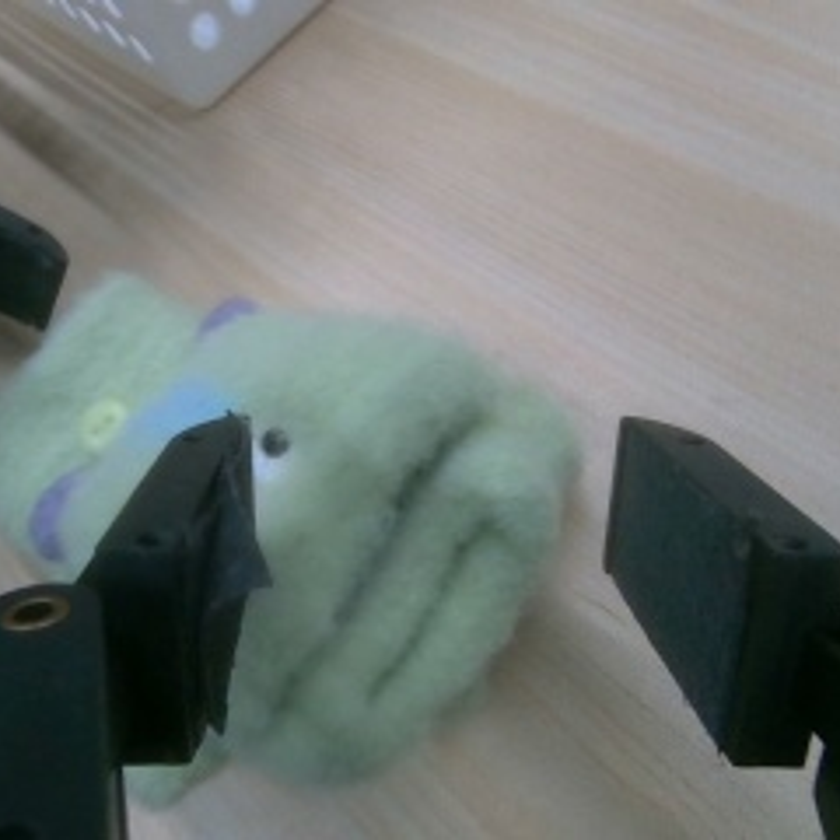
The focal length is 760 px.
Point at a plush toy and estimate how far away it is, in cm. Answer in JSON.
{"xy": [411, 446], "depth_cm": 13.0}
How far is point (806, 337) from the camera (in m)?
0.152
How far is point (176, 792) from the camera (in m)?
0.148
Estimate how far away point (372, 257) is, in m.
0.192
